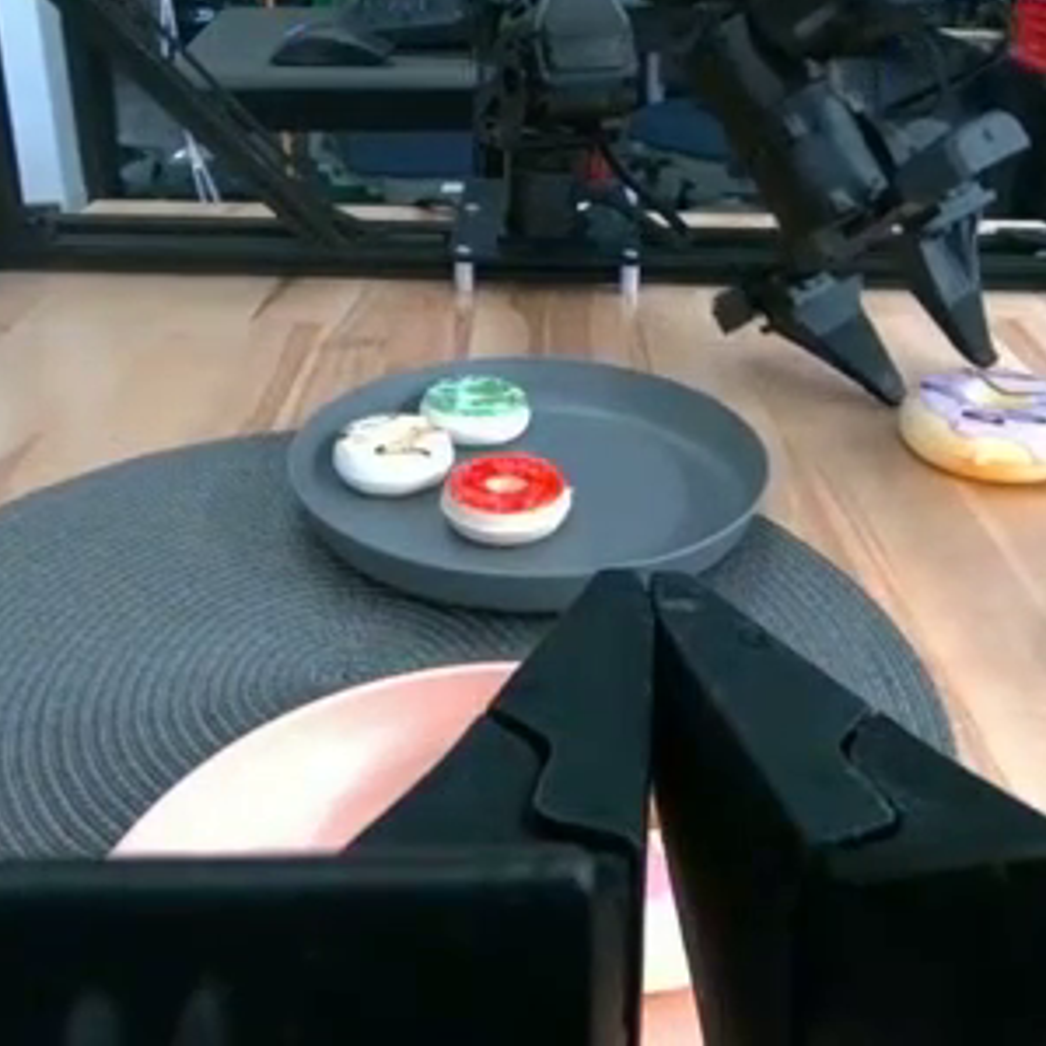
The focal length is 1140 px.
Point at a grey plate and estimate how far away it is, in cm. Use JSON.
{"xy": [655, 453], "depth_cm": 50.6}
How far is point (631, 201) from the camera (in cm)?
75.6
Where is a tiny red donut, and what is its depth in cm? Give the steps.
Pixel: (509, 484)
Opposite edges: (449, 484), (564, 484)
Apparent size = 564 − 449 = 115 px
Actual size ≈ 4.5 cm
Distance from the camera = focal length × actual size ÷ apparent size = 1140 × 4.5 ÷ 115 = 44.6 cm
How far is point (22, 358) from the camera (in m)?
0.602
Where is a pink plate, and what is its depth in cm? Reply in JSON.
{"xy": [292, 788], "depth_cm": 29.0}
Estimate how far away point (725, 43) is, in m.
0.524
